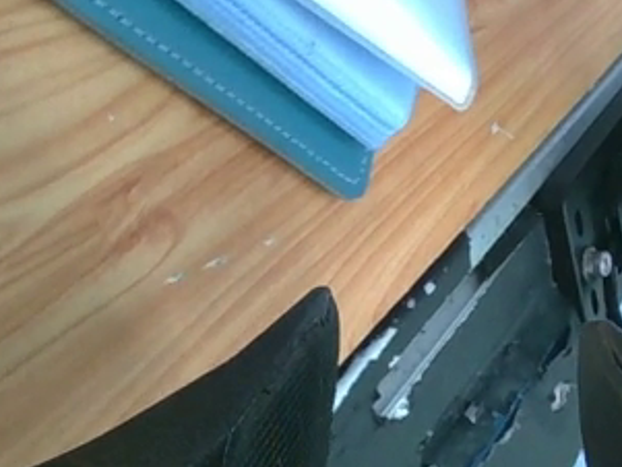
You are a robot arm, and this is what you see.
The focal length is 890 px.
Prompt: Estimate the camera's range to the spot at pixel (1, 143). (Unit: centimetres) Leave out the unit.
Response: 15.1

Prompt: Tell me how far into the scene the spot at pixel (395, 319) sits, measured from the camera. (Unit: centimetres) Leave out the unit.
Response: 24.1

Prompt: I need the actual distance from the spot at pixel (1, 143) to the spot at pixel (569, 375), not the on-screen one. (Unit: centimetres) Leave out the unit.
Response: 23.2

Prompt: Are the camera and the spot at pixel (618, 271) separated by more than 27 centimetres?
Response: yes

